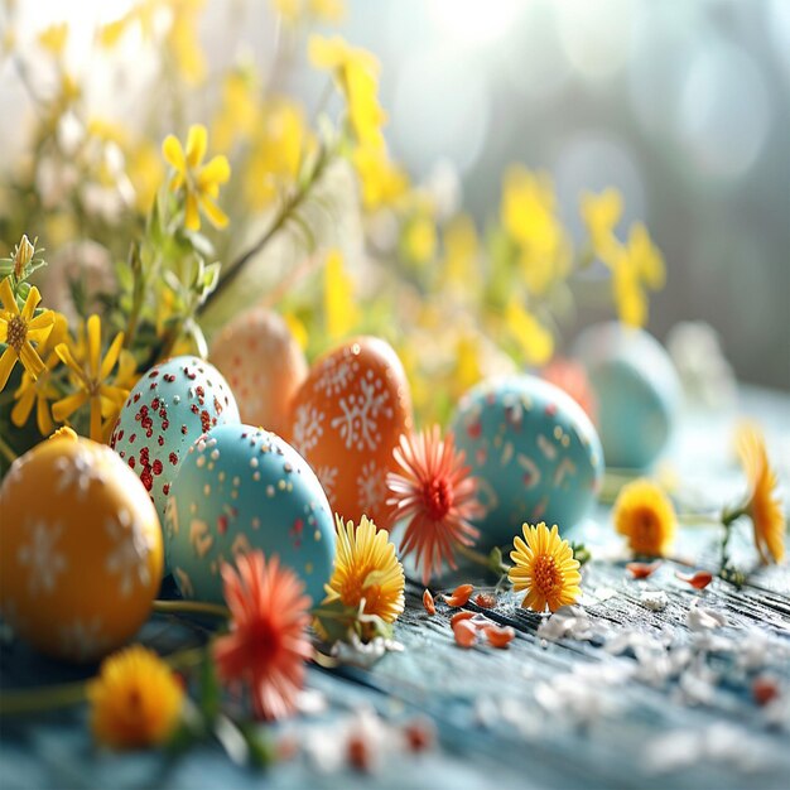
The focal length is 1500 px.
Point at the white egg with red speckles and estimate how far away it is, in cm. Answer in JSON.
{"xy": [170, 419], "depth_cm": 42.9}
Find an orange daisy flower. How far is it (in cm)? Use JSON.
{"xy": [265, 634], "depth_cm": 36.2}
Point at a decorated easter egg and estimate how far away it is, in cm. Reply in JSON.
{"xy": [352, 423], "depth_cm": 45.6}
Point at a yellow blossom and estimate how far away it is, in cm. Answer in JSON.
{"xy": [761, 496], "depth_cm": 48.7}
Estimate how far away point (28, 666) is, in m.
0.378
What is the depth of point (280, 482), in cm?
40.1
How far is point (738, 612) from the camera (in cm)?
44.1
